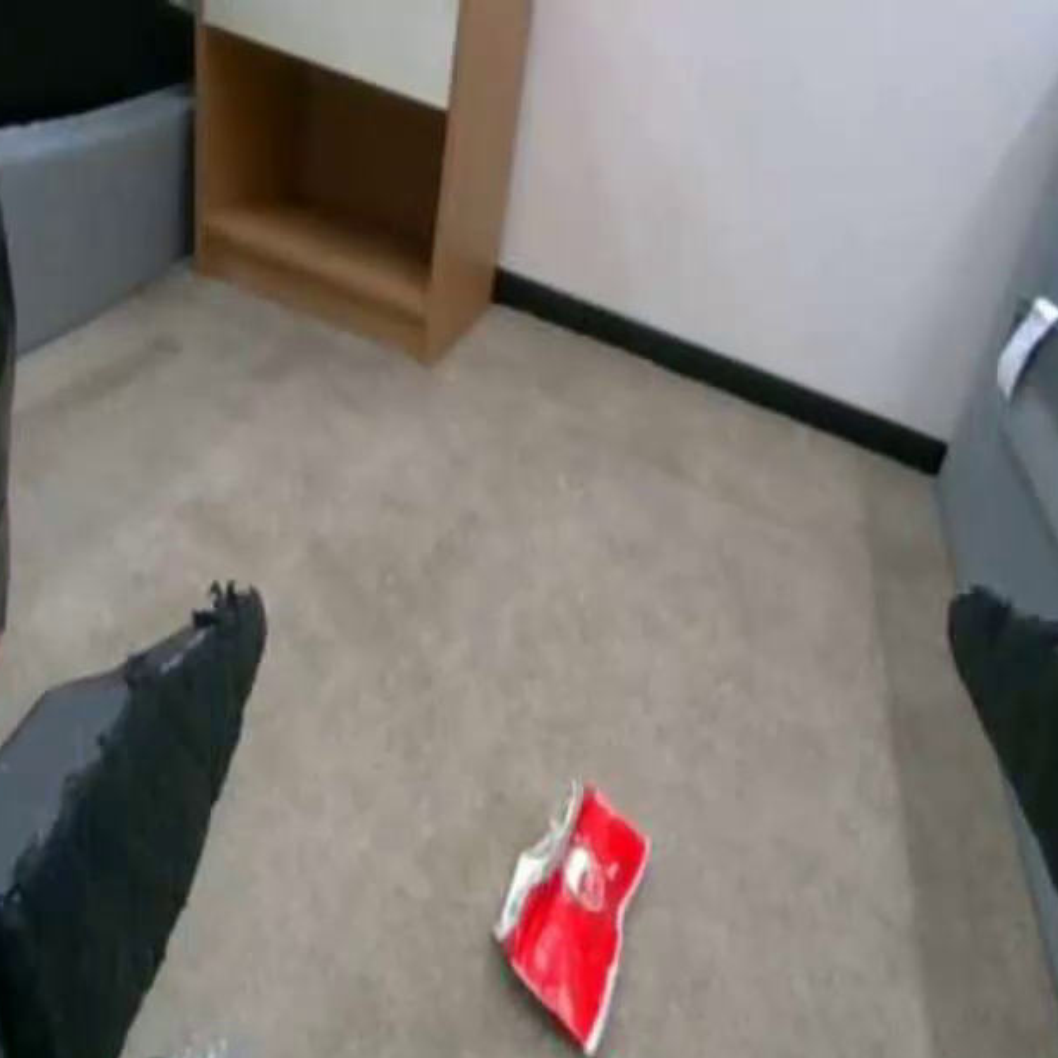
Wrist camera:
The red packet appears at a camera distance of 0.58 m.
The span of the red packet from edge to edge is 0.09 m.
